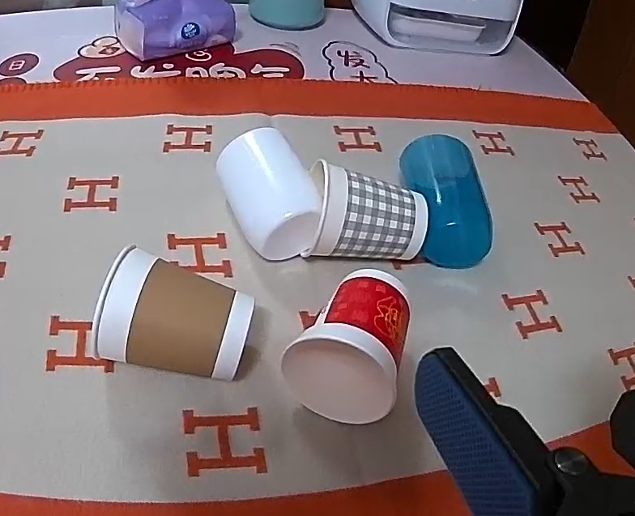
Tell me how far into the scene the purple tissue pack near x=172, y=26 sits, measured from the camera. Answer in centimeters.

Seen from the camera, the purple tissue pack near x=172, y=26 lies at a depth of 54.1 cm.

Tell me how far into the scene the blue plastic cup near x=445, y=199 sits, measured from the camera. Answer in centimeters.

Seen from the camera, the blue plastic cup near x=445, y=199 lies at a depth of 38.0 cm.

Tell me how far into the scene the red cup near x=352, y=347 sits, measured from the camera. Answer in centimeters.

Seen from the camera, the red cup near x=352, y=347 lies at a depth of 26.0 cm.

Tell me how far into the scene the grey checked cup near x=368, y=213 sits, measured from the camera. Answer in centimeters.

Seen from the camera, the grey checked cup near x=368, y=213 lies at a depth of 34.9 cm.

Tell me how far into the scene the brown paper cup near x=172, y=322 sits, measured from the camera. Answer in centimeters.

Seen from the camera, the brown paper cup near x=172, y=322 lies at a depth of 26.3 cm.

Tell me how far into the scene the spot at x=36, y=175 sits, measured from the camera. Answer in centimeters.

Seen from the camera, the spot at x=36, y=175 lies at a depth of 38.9 cm.

